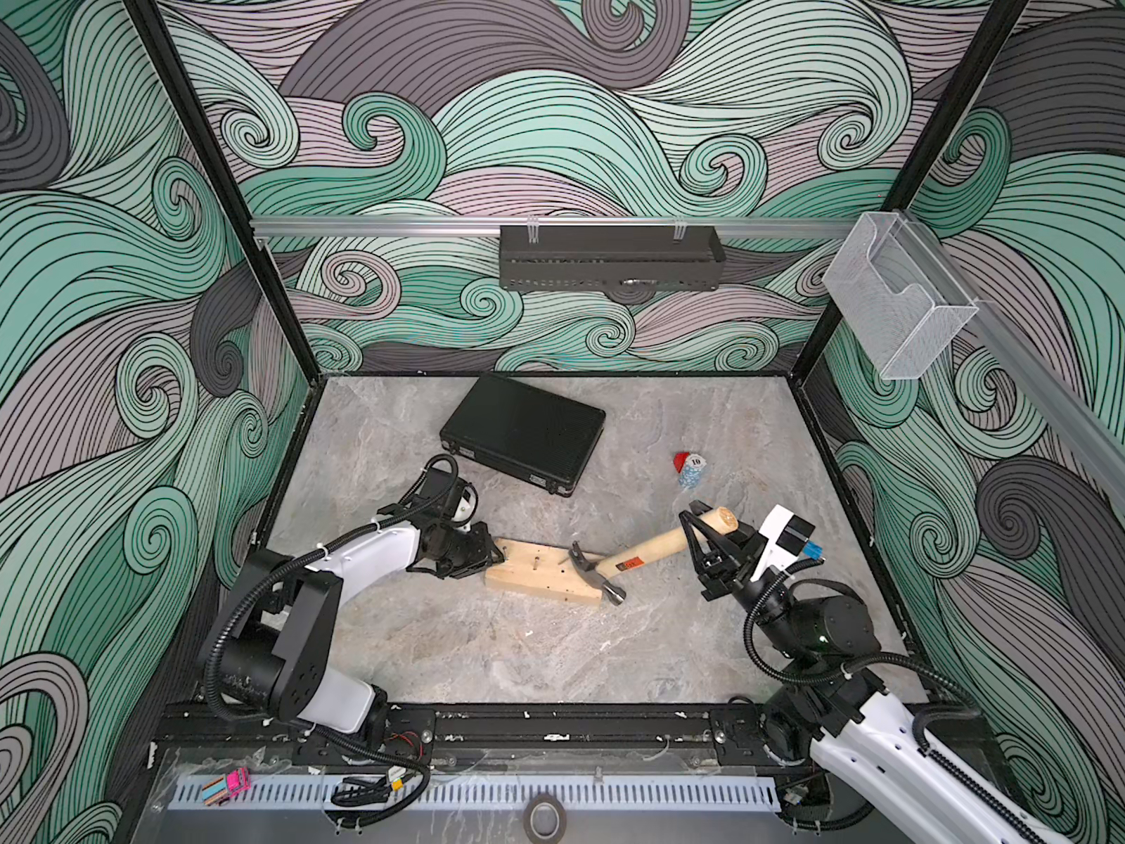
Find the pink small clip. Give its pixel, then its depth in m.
(238, 781), 0.694 m
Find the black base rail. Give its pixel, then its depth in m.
(617, 736), 0.761 m
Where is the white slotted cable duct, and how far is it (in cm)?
(429, 798), 70.5 cm
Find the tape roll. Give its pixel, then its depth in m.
(546, 812), 0.684 m
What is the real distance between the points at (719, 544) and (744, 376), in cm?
74.4
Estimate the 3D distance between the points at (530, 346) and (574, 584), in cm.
57.5
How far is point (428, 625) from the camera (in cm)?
85.9
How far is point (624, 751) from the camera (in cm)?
74.1
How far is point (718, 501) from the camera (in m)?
1.009
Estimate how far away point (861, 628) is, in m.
0.531
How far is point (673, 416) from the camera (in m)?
1.157
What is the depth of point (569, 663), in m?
0.819
